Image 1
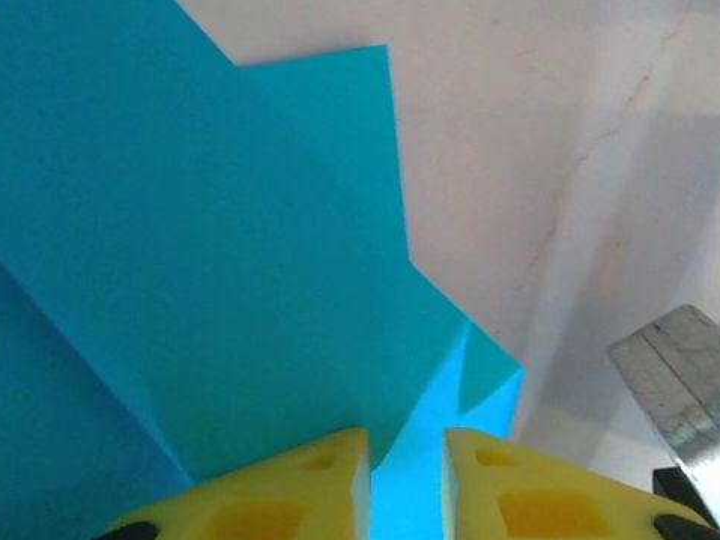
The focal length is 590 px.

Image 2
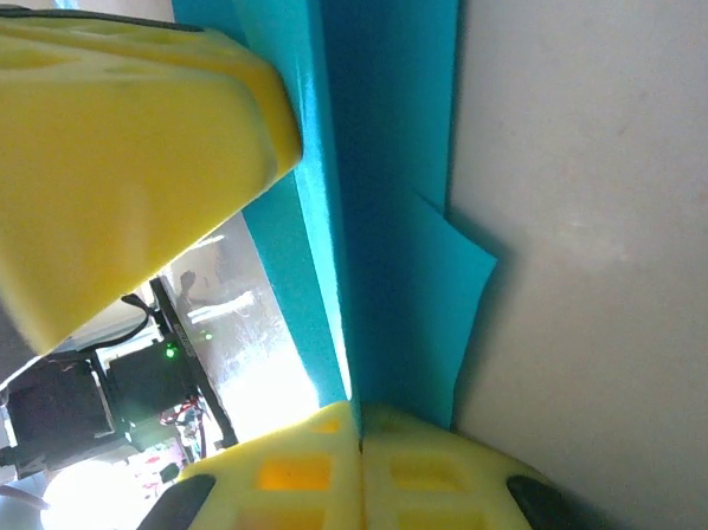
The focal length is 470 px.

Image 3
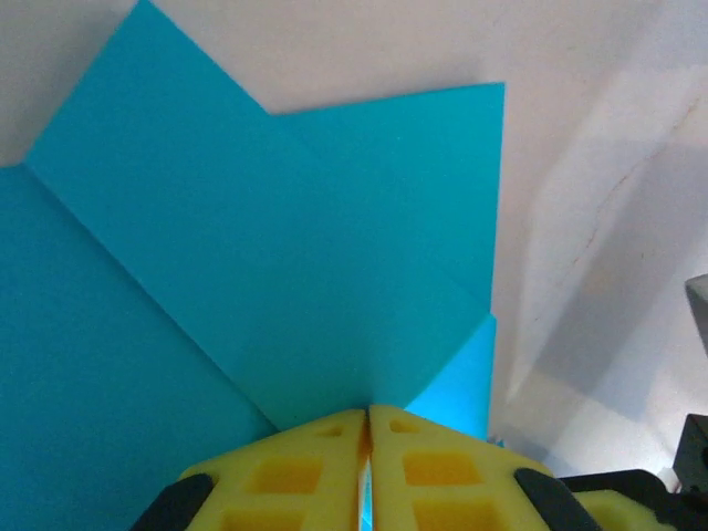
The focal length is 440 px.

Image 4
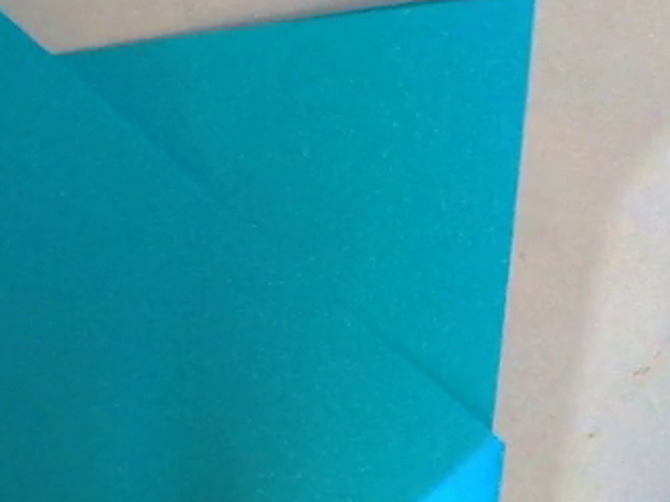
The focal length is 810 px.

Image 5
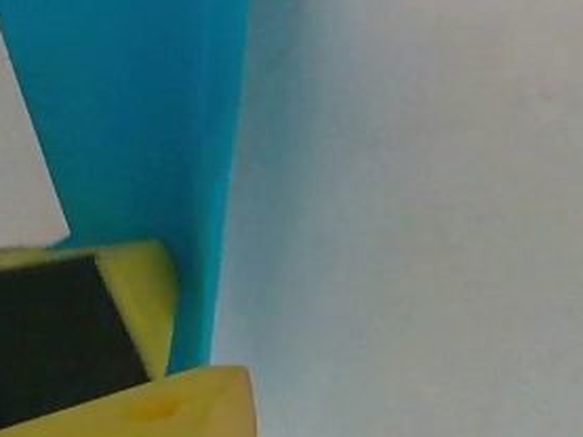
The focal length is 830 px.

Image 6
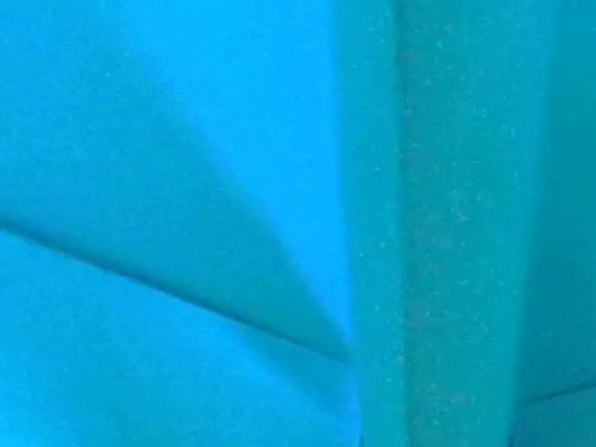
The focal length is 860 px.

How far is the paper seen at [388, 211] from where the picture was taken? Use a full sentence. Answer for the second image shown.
The image puts the paper seen at [388, 211] at a depth of 6.8 cm.
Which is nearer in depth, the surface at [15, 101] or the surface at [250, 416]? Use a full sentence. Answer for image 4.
Of the two, the surface at [15, 101] and the surface at [250, 416], the one nearest the camera is the surface at [15, 101].
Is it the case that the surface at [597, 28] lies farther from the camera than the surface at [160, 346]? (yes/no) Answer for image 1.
yes
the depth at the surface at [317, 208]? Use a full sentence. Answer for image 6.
In camera coordinates, the surface at [317, 208] has a depth of 8.4 cm.
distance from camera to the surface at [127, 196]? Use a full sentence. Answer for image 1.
The surface at [127, 196] sits 6.8 cm from the camera.
